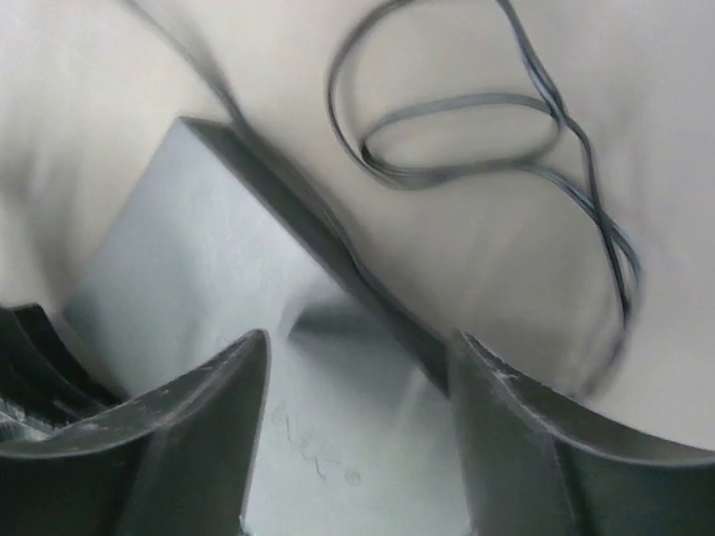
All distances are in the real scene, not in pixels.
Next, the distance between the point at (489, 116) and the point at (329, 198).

The point at (489, 116) and the point at (329, 198) are 0.059 meters apart.

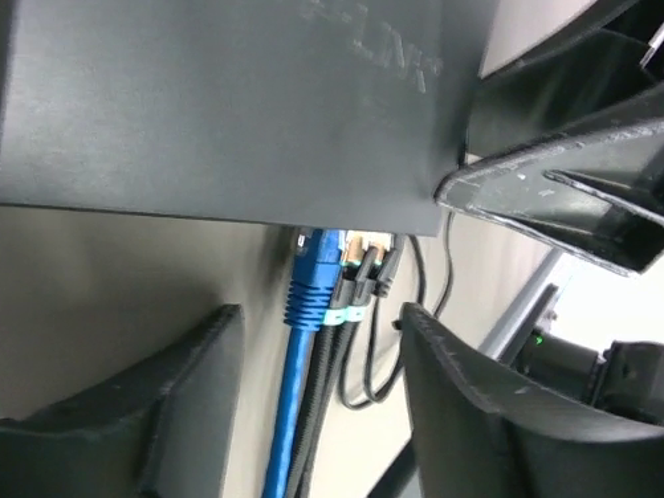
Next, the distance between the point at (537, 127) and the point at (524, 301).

The point at (537, 127) and the point at (524, 301) are 0.288 meters apart.

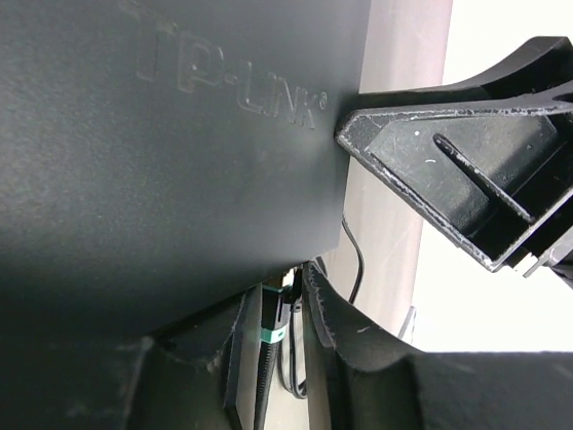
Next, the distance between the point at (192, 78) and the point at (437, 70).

The point at (192, 78) and the point at (437, 70) are 0.538 meters apart.

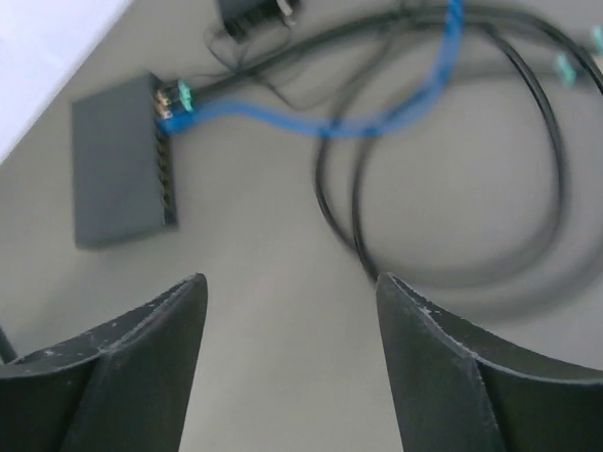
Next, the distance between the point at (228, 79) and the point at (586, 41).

The point at (228, 79) and the point at (586, 41) are 0.294 meters apart.

